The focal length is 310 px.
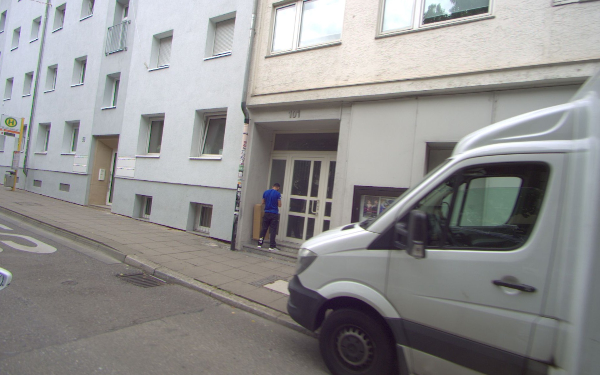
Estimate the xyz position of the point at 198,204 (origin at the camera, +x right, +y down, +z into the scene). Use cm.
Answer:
(-310, 25, 930)

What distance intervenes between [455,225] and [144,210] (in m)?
10.8

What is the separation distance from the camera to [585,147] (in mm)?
2112

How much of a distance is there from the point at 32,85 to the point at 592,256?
854 inches

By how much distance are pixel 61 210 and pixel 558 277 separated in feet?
42.5

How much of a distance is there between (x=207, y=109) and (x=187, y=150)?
1374 millimetres

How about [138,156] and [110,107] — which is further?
[110,107]

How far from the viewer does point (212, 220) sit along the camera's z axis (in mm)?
8608

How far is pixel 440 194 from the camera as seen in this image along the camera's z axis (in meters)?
2.47

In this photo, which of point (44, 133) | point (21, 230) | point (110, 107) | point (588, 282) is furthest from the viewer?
point (44, 133)

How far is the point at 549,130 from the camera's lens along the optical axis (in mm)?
2261

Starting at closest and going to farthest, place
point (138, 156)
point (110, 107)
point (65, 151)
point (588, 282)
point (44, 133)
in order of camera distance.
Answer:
point (588, 282), point (138, 156), point (110, 107), point (65, 151), point (44, 133)

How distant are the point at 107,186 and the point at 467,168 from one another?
44.9 ft

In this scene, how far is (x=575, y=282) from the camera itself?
2029 millimetres

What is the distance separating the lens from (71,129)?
1390 cm

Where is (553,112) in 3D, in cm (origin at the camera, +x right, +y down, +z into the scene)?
(185, -59, 226)

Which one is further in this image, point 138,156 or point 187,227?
point 138,156

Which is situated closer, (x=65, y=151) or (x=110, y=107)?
(x=110, y=107)

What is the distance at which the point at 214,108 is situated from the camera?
351 inches

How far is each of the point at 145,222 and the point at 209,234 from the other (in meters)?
2.77

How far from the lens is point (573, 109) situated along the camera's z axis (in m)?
2.20

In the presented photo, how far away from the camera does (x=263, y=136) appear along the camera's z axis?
806 cm

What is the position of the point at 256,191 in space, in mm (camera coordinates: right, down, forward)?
(-1160, -116, 7999)
